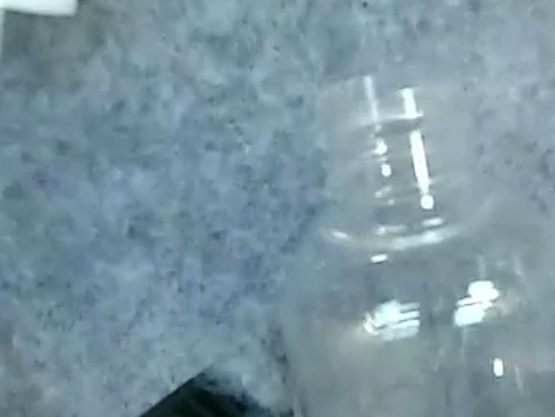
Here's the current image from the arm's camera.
How far back from the lens is the open bottle @ (422, 228)? -> 10.9 centimeters
how far away is the surface at (69, 61) from the camera in this shot -> 11.2 centimeters
At what distance from the camera does the surface at (175, 257) appear? -> 12.2 centimeters
How far off is the surface at (430, 121) from whoever took this picture? -> 10.8 centimeters
What distance separates the surface at (205, 123) from the camera? -> 11.3 centimeters
what depth is the surface at (94, 93) at -> 11.4 centimeters
What's the range from the camera to the surface at (302, 287)? -> 11.9 centimeters
How far into the scene is the surface at (379, 78), counting from the camera? -> 10.8 centimeters
